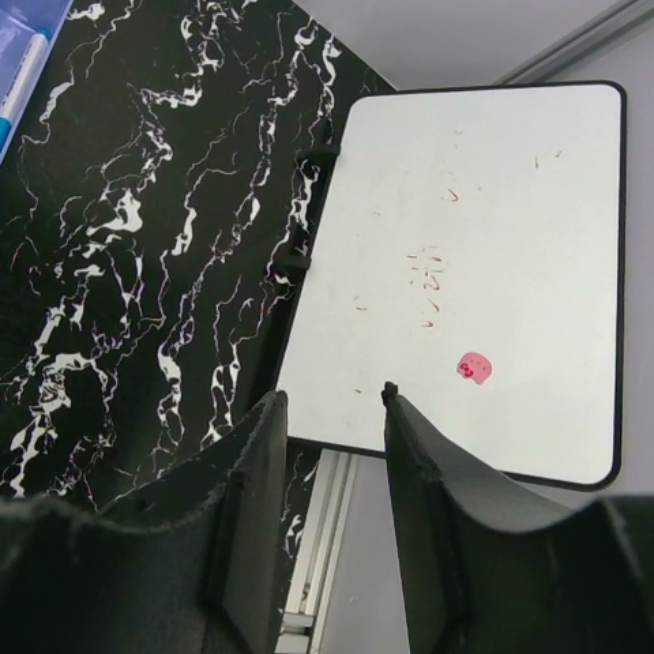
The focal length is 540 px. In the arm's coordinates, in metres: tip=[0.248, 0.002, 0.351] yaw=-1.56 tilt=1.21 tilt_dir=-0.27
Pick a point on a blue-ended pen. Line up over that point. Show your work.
Blue-ended pen: at (26, 64)
Where the gripper would land: (80, 444)
Offset right in the picture ≈ -0.078 m
Offset up in the picture ≈ 0.303 m
Picture right, in the arm's axes = (cos(yaw), sin(yaw)) = (cos(-1.56), sin(-1.56)) = (0.011, -1.000)
Picture up, in the arm's axes = (-sin(yaw), cos(yaw)) = (1.000, 0.011)
Move = offset right * picture right + offset up * picture up = -0.078 * (0.011, -1.000) + 0.303 * (1.000, 0.011) = (0.302, 0.081) m
Goal = tip + move = (0.248, 0.002) + (0.302, 0.081) = (0.550, 0.083) m
Distance to move = sqrt(0.302^2 + 0.081^2) = 0.313 m
Lined up before moving (within 0.02 m)? 0.313 >= 0.02, so no
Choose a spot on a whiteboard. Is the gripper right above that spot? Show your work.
Whiteboard: at (462, 285)
Where the gripper would land: (80, 444)
Offset right in the picture ≈ 0.283 m
Offset up in the picture ≈ 0.146 m
Picture right, in the arm's axes = (cos(yaw), sin(yaw)) = (cos(-1.56), sin(-1.56)) = (0.011, -1.000)
Picture up, in the arm's axes = (-sin(yaw), cos(yaw)) = (1.000, 0.011)
Move = offset right * picture right + offset up * picture up = 0.283 * (0.011, -1.000) + 0.146 * (1.000, 0.011) = (0.149, -0.281) m
Goal = tip + move = (0.248, 0.002) + (0.149, -0.281) = (0.397, -0.279) m
Distance to move = sqrt(0.149^2 + (-0.281)^2) = 0.318 m
Lined up (within 0.02 m)? 0.318 >= 0.02, so no
